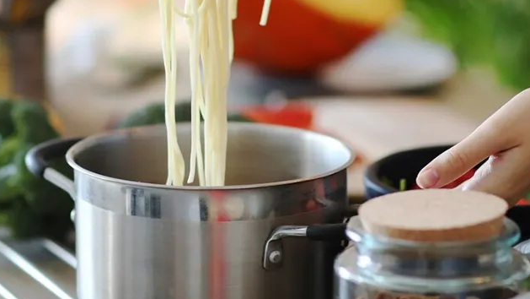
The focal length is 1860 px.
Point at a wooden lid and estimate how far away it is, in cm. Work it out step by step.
Pixel: (434, 215)
Endpoints: (358, 215), (505, 214)
Span in the image = sqrt((505 - 358)^2 + (215 - 214)^2) = 147 px
Physical span ≈ 9.0 cm
Distance from the camera = focal length * physical span / span in the image = 1860 * 9.0 / 147 = 113.9 cm
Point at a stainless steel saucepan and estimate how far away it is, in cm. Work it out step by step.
Pixel: (204, 233)
Endpoints: (77, 227), (343, 236)
Span in the image = sqrt((343 - 77)^2 + (236 - 227)^2) = 266 px
Physical span ≈ 18.7 cm
Distance from the camera = focal length * physical span / span in the image = 1860 * 18.7 / 266 = 130.8 cm
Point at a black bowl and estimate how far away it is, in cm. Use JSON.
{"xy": [527, 218], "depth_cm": 134.5}
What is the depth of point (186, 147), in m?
1.467
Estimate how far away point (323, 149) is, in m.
1.427
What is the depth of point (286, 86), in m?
2.226
